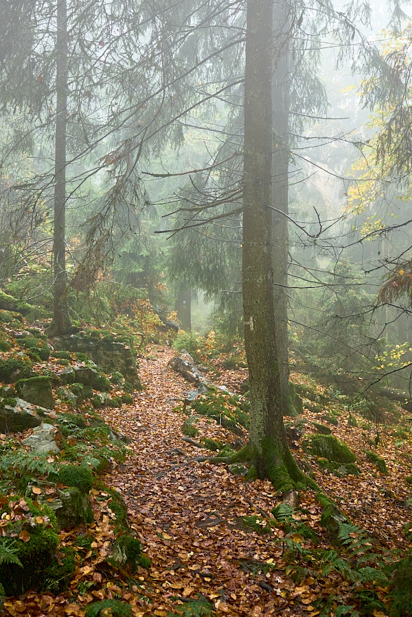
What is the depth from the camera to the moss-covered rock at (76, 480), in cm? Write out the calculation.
Edges: (58, 471), (92, 485)
True span across the view: about 37.6 cm
Span in the image = sqrt((92 - 58)^2 + (485 - 471)^2) = 37 px
Focal length: about 390 px
Depth = focal length * true span / span in the image = 390 * 37.6 / 37 = 396.3 cm
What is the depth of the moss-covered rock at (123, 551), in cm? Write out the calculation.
Edges: (131, 535), (121, 566)
True span across the view: about 29.3 cm
Span in the image = sqrt((131 - 121)^2 + (566 - 535)^2) = 33 px
Depth = focal length * true span / span in the image = 390 * 29.3 / 33 = 346.3 cm
